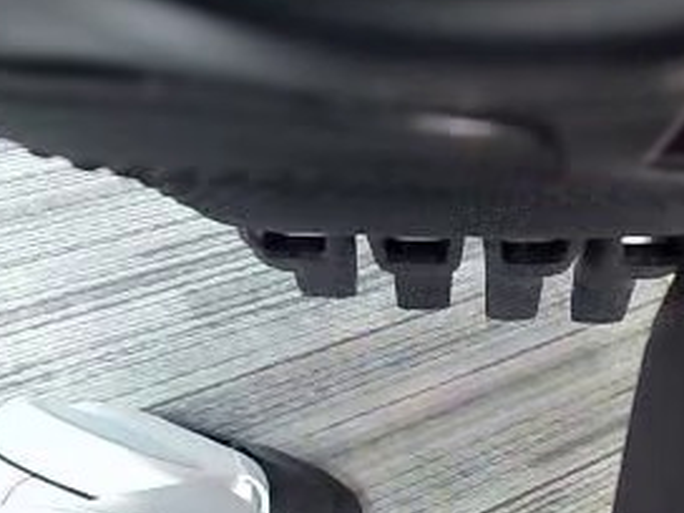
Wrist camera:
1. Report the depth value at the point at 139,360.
about 23.2 inches
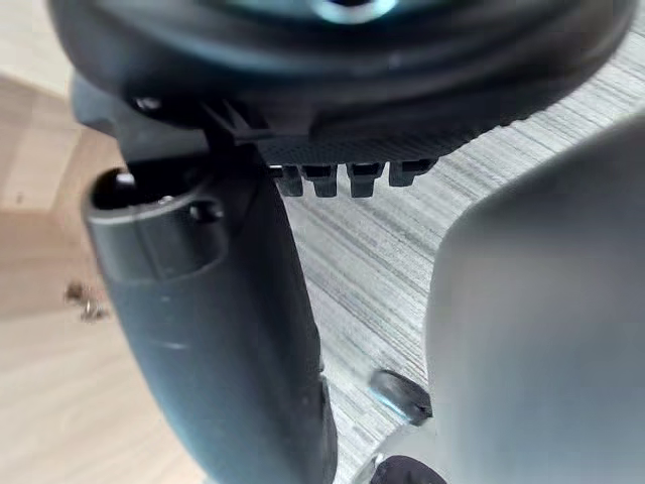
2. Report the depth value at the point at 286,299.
about 2.5 inches
